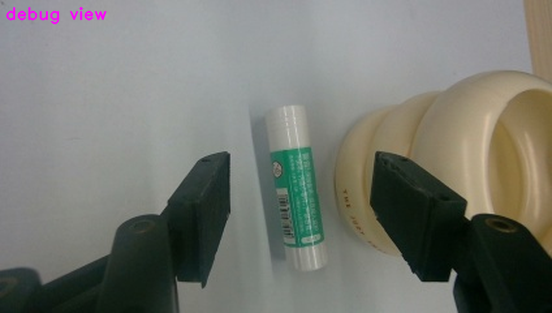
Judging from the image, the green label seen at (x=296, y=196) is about 5.5 centimetres long.
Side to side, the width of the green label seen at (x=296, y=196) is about 2.2 centimetres.
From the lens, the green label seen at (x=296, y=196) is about 16.2 centimetres away.
